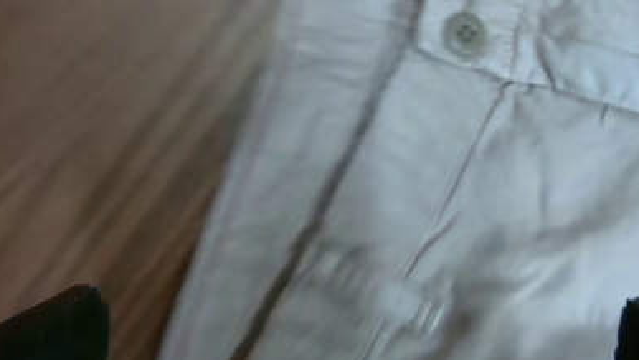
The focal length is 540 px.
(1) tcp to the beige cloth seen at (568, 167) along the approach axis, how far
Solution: 12.5cm
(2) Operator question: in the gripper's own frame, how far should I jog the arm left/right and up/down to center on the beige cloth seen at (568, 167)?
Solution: 8.5cm right; 4.2cm down
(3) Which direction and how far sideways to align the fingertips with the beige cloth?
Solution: 8.5cm right
